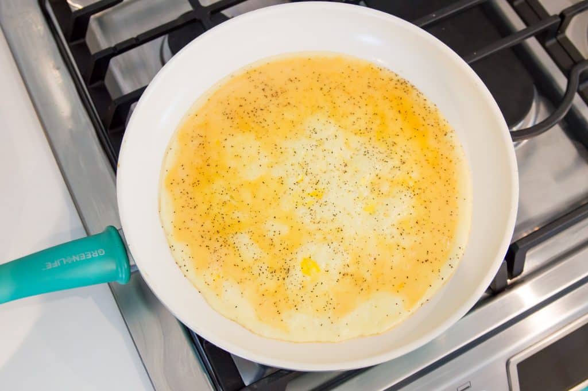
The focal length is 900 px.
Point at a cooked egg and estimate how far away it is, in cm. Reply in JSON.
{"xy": [315, 198], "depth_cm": 68.3}
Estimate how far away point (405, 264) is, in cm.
66.6
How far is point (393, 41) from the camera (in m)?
0.707
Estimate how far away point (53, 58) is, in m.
0.709
